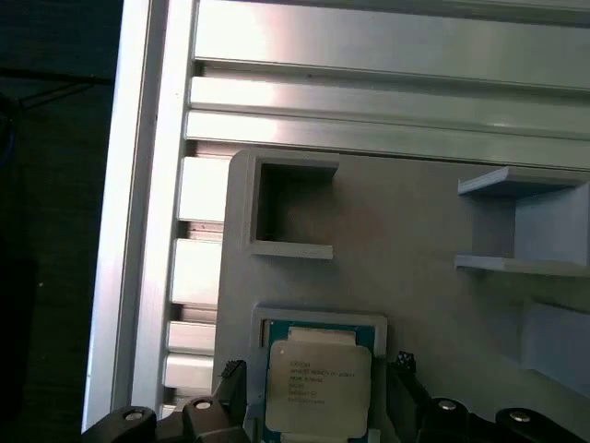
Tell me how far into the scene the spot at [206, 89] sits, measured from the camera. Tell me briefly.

From the lens, the spot at [206, 89] is about 18 cm away.

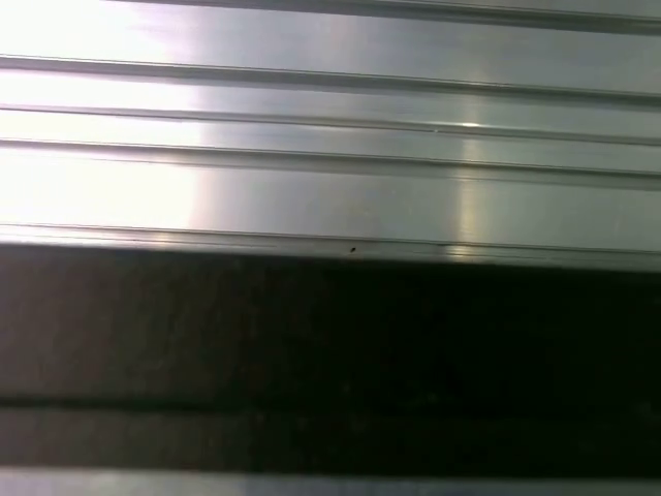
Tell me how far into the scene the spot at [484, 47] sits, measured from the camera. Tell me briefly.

From the lens, the spot at [484, 47] is about 20 cm away.

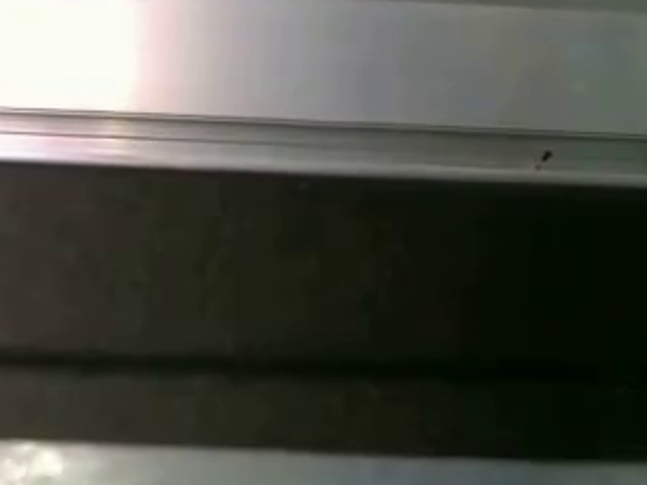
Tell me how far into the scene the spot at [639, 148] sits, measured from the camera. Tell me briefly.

From the lens, the spot at [639, 148] is about 21 cm away.

